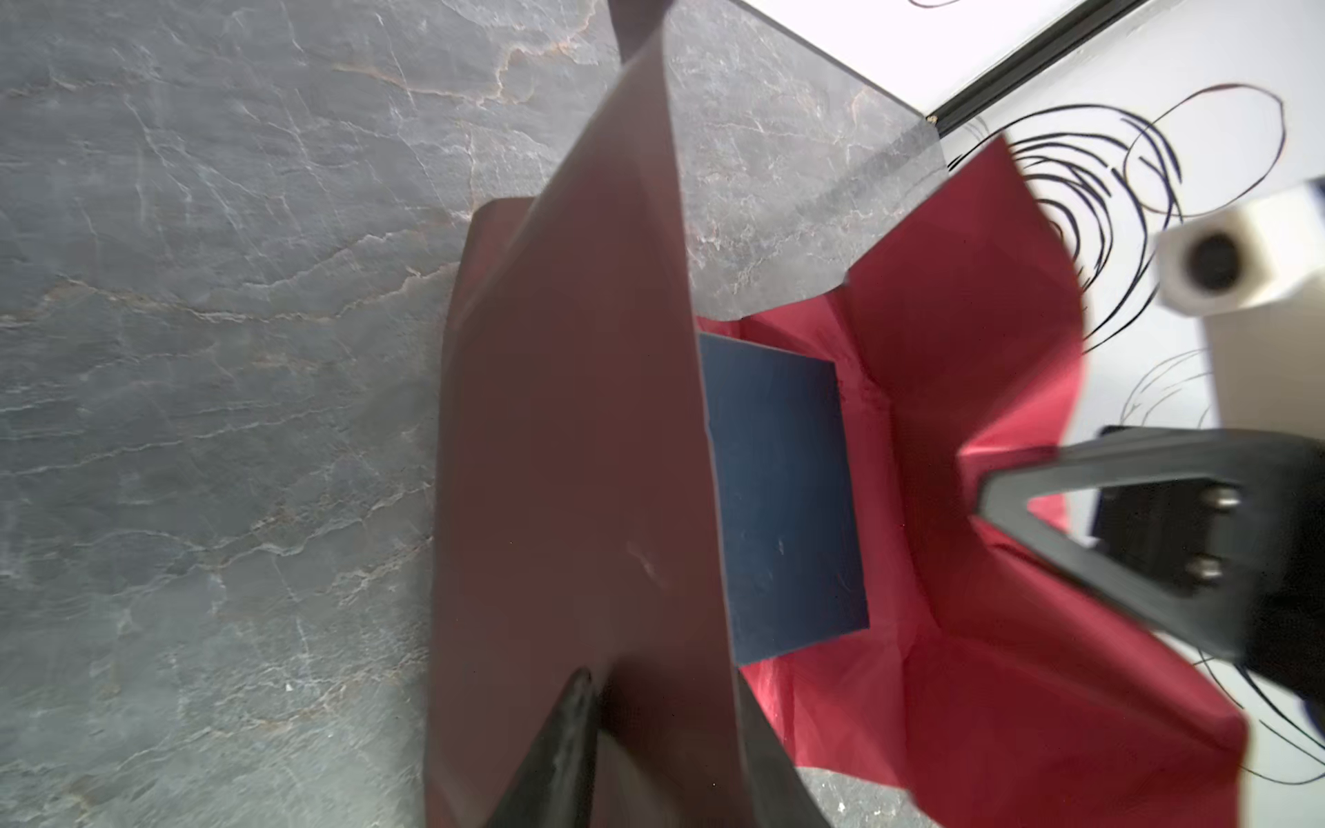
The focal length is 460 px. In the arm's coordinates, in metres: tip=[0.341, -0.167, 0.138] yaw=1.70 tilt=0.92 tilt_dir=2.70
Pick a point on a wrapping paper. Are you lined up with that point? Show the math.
Wrapping paper: pixel (1125, 728)
Where the gripper would land if lowered straight down: (480, 617)
Error right in the image ~ 0.186 m
Error up in the image ~ -0.034 m
Image right, in the arm's axes = (cos(yaw), sin(yaw)) = (cos(1.70), sin(1.70)) = (-0.129, 0.992)
Image up, in the arm's axes = (-sin(yaw), cos(yaw)) = (-0.992, -0.129)
Move = error right * image right + error up * image up = 0.186 * (-0.129, 0.992) + (-0.034) * (-0.992, -0.129) = (0.010, 0.189) m
Target = tip + move = (0.341, -0.167) + (0.010, 0.189) = (0.351, 0.022) m
Distance to move = sqrt(0.010**2 + 0.189**2) = 0.189 m
Lined up (within 0.02 m)? 0.189 >= 0.02, so no
